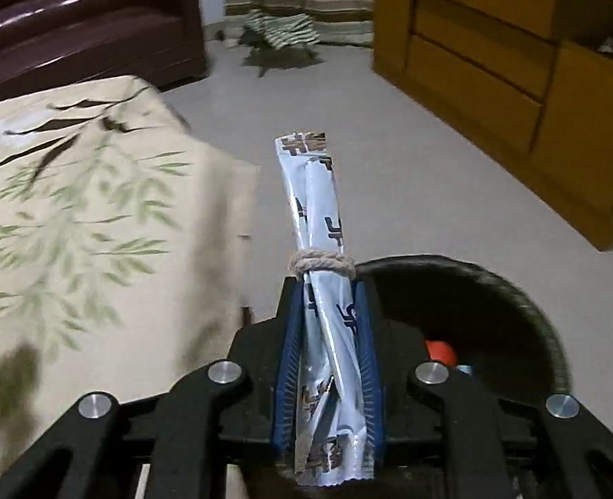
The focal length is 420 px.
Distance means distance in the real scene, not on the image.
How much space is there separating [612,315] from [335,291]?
1.062 m

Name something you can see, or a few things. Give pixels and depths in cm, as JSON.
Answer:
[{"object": "silvery wrapper", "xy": [324, 294], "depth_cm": 11.6}, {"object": "black trash basket", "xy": [529, 315], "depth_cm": 31.9}]

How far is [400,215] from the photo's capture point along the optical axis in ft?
3.809

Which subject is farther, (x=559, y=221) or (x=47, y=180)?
(x=559, y=221)

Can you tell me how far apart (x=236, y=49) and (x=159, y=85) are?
62.2 centimetres

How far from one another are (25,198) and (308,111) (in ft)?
4.720

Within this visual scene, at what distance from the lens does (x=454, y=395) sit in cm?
7.2

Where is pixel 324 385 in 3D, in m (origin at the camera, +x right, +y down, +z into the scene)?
(0.004, 0.035, 0.105)

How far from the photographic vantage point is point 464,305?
1.239 feet

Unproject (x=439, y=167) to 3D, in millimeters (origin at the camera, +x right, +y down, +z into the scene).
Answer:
(432, -260, 1315)

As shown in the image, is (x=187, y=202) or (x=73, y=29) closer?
(x=187, y=202)

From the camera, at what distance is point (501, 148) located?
1266 millimetres

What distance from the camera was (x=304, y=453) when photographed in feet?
0.311

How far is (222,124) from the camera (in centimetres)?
155.9

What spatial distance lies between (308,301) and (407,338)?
3.4 cm

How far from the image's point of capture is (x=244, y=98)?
67.64 inches

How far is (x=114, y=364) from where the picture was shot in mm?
191

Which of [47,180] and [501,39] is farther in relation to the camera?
[501,39]
